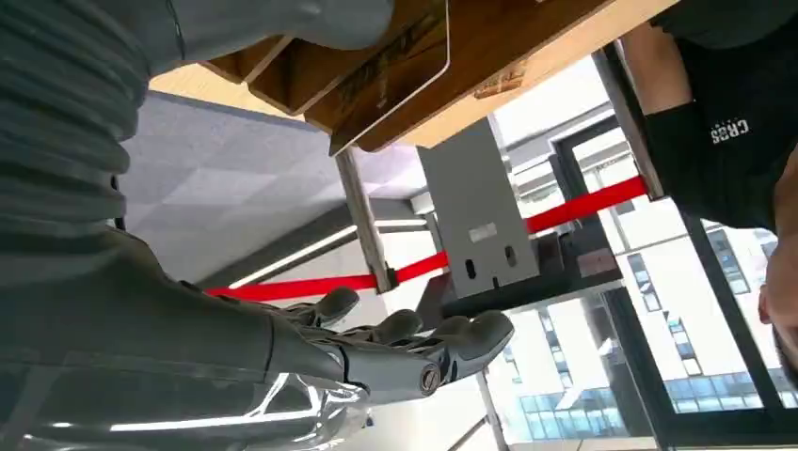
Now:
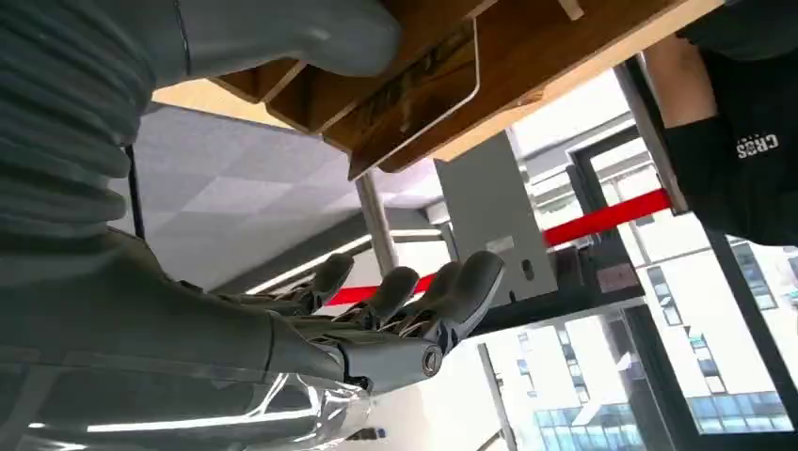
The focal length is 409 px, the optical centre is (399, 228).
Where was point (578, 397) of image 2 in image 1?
[561, 383]
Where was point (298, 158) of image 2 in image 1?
[282, 148]
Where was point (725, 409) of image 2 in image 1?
[700, 390]
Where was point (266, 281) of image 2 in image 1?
[251, 273]
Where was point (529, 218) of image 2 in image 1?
[511, 205]
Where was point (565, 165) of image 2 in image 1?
[547, 155]
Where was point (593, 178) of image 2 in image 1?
[575, 166]
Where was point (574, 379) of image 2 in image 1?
[558, 365]
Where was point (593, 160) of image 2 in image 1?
[575, 149]
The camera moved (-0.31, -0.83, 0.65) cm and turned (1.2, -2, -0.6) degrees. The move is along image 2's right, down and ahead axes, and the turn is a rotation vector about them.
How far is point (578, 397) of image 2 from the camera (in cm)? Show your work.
Match in image 1: (561, 383)
Lens distortion: small
Corrected for the turn = (561, 383) rotated by (-1.2, 2, 0.6) degrees = (577, 397)
Parallax in x = 577 − 578 = -1 px, too small to triangulate
Depth by eye ≈ 357.3 cm
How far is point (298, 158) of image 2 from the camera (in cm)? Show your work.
Match in image 1: (282, 148)
Lens distortion: small
Corrected for the turn = (282, 148) rotated by (-1.2, 2, 0.6) degrees = (299, 156)
Parallax in y = 156 − 158 = -2 px, too small to triangulate
Depth by eye ≈ 215.8 cm
